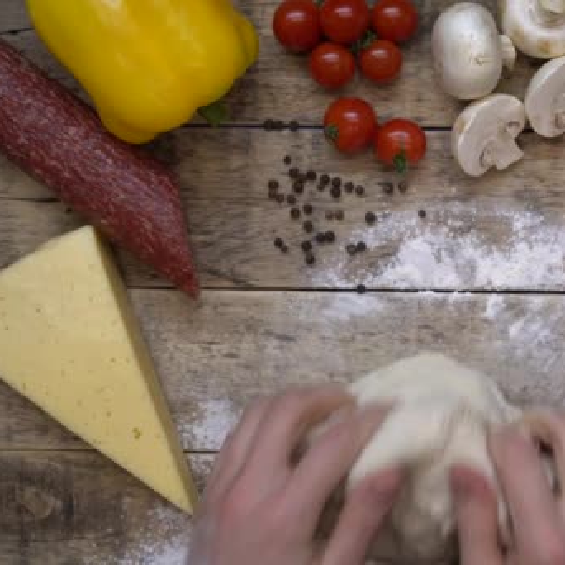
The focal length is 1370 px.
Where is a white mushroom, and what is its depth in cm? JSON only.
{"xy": [488, 134], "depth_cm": 71.1}
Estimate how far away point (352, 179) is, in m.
0.734
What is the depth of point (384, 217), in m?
0.730
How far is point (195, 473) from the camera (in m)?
0.725
